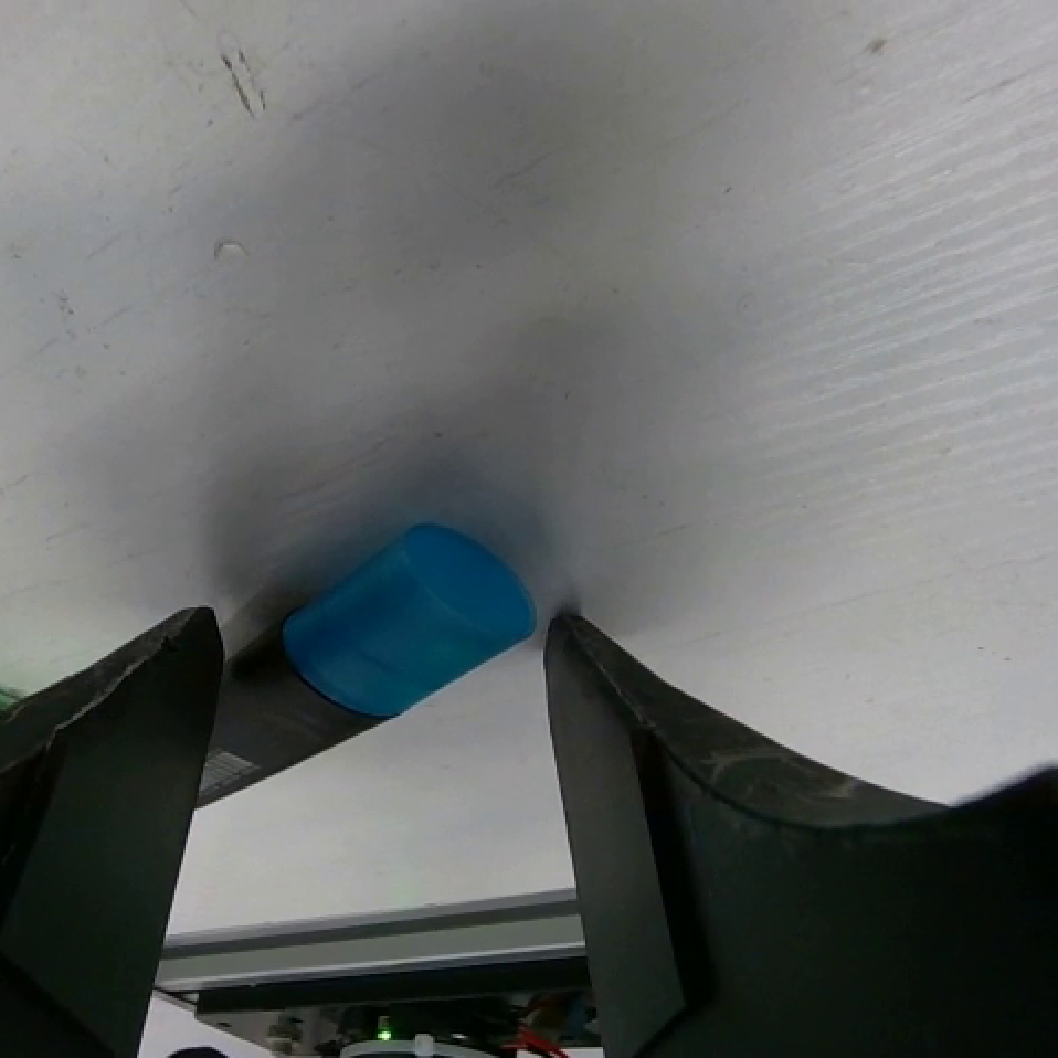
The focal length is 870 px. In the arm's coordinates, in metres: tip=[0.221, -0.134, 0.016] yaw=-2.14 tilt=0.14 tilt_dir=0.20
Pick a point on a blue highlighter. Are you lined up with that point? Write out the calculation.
Blue highlighter: pixel (434, 606)
Spot straight below the gripper: (378, 633)
Error right in the image ~ 0.010 m
Error up in the image ~ 0.022 m
Image right, in the arm's axes = (cos(yaw), sin(yaw)) = (cos(-2.14), sin(-2.14)) = (-0.539, -0.842)
Image up, in the arm's axes = (-sin(yaw), cos(yaw)) = (0.842, -0.539)
Move = error right * image right + error up * image up = 0.010 * (-0.539, -0.842) + 0.022 * (0.842, -0.539) = (0.013, -0.020) m
Goal = tip + move = (0.221, -0.134) + (0.013, -0.020) = (0.234, -0.154) m
Length of the move = sqrt(0.013**2 + (-0.020)**2) = 0.024 m
Lined up (within 0.02 m)? 0.024 >= 0.02, so no
